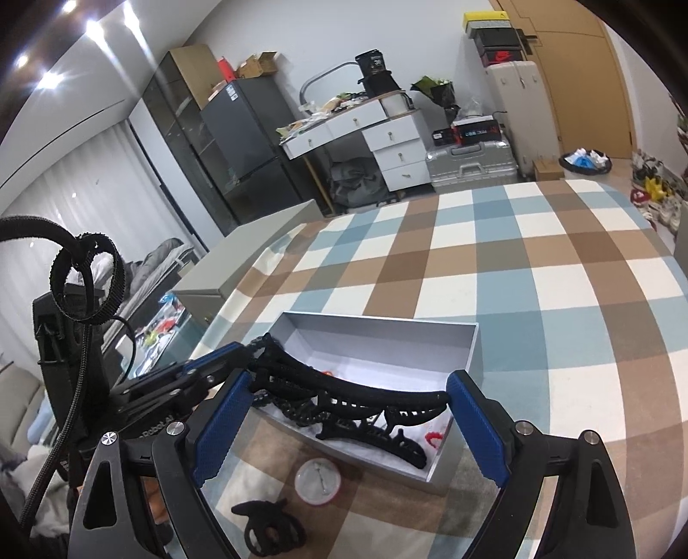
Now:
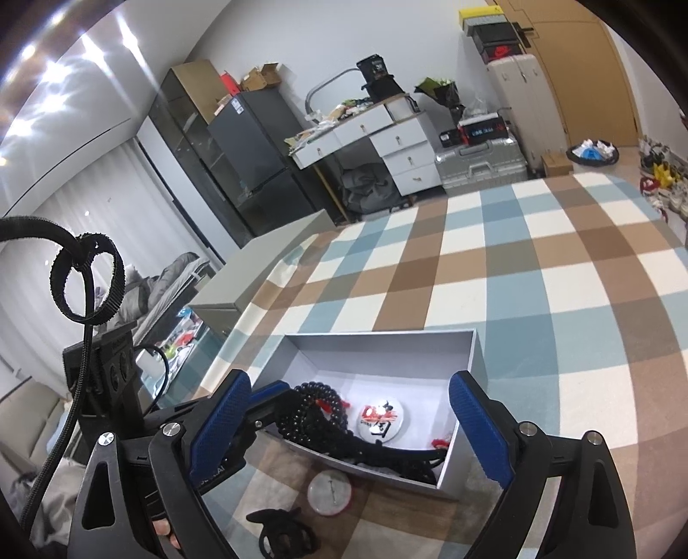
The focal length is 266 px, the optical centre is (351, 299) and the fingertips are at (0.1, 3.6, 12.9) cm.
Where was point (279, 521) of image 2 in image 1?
[266, 513]
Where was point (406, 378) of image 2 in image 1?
[401, 366]
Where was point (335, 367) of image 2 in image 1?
[330, 350]
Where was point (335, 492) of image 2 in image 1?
[324, 481]
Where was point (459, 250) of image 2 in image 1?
[449, 246]
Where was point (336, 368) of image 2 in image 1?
[331, 351]
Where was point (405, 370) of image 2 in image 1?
[402, 358]
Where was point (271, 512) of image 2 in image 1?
[257, 504]
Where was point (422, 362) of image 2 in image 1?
[419, 351]
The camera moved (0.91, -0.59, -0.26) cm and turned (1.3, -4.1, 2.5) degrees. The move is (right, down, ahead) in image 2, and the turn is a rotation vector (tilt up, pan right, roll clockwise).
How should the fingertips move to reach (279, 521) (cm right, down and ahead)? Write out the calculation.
In image 1: (266, 513)
Lens distortion: significant, but it mostly cancels in the depth
Corrected for the turn = (266, 513) rotated by (-1.3, 4.1, -2.5) degrees = (295, 522)
Shift in x = 295 - 279 = 16 px
Pixels from centre = 295 - 351 = -56 px
Depth = (focal length * move right - pixels from centre * move ahead) / shift = (266 * 0.91 - (-56) * (-0.26)) / 16 = (242.06 - 14.56) / 16 = 227.5 / 16 = 14.2 cm
Right of the camera ~ -5.4 cm
Down from the camera ~ 16.8 cm
From the fingertips = (right, down, depth) - fingertips = (-5.4, 16.8, 14.2) - (0.1, 3.6, 12.9) = (-5.5, 13.2, 1.3) cm
Between the fingers? no
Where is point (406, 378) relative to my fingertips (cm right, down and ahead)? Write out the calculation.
In image 1: (401, 366)
Lens distortion: too large to triangulate
Estimated depth ~ 22.2 cm
Right of the camera ~ 4.9 cm
Down from the camera ~ 7.0 cm
From the fingertips = (right, down, depth) - fingertips = (4.9, 7.0, 22.2) - (0.1, 3.6, 12.9) = (4.8, 3.4, 9.3) cm
Between the fingers? no
